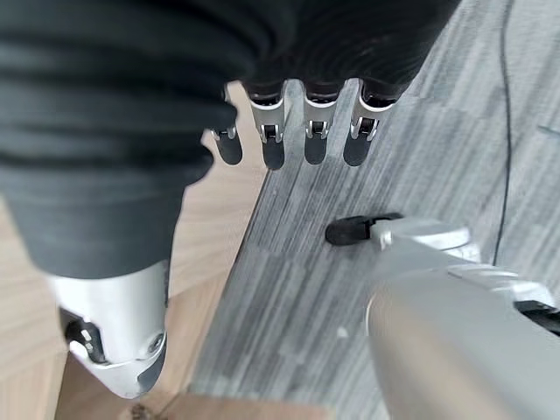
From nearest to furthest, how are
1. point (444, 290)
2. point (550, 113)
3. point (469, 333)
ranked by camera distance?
1. point (469, 333)
2. point (444, 290)
3. point (550, 113)

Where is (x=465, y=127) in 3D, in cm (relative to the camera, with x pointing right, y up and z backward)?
(41.6, 19.9, -57.4)

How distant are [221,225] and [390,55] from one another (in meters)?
0.52

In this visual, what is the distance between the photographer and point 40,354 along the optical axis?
25.1 cm

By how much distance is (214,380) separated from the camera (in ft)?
2.59

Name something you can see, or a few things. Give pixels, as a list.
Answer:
- grey striped floor (420, 131)

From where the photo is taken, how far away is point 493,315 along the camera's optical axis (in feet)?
0.52

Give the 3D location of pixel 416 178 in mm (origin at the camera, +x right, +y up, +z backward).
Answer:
(330, 99, -608)

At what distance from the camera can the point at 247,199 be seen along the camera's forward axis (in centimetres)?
64.6

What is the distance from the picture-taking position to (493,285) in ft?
0.64

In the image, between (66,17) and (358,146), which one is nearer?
(66,17)

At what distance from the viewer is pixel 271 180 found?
68.0 centimetres

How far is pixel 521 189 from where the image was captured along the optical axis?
1.867 feet

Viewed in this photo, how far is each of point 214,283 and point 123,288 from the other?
2.127 feet

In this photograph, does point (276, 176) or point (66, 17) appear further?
point (276, 176)

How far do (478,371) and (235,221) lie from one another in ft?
1.76

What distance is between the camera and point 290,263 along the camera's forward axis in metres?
0.70

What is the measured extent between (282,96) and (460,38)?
646 mm
